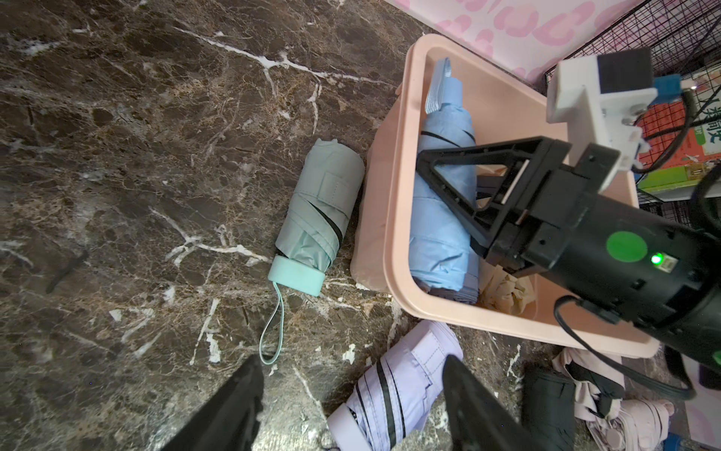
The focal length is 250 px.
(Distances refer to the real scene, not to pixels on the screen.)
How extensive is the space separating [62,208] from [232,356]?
0.190 m

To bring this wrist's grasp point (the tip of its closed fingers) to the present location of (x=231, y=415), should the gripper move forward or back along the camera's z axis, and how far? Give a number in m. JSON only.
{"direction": "back", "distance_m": 0.029}

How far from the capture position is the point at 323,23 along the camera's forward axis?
360 millimetres

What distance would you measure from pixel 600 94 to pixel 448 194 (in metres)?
0.099

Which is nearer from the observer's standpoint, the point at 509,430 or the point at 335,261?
the point at 509,430

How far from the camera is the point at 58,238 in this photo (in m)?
0.212

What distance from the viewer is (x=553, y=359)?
37.8cm

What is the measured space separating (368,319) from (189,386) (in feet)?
0.588

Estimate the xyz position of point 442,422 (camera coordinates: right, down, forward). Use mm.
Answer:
(107, 219, 298)

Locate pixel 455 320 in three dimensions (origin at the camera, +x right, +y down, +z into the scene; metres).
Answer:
(0.066, 0.058, 0.162)

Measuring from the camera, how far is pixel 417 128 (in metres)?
0.182

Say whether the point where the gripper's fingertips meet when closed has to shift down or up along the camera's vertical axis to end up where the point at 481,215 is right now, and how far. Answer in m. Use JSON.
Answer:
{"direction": "up", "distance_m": 0.056}

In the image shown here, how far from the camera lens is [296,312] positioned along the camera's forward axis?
26.6 cm

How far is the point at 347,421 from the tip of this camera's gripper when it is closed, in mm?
188

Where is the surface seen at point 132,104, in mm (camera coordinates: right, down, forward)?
(-220, -113, 253)

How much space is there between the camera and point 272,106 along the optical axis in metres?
0.305

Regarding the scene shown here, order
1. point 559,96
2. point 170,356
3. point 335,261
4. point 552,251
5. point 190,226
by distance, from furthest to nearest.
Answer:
point 335,261 > point 190,226 > point 170,356 > point 559,96 > point 552,251

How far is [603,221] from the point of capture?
136 mm

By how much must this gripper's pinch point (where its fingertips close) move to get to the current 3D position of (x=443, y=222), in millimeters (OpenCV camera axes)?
(65, -52, 86)

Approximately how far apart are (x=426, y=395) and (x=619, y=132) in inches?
9.95

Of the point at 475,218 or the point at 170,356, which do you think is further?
the point at 170,356

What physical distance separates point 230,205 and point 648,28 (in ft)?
2.300

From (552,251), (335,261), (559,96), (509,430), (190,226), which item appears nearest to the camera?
(509,430)

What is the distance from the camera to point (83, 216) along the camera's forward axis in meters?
0.221

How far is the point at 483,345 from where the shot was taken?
13.41 inches

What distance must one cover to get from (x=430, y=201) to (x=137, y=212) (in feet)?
0.864
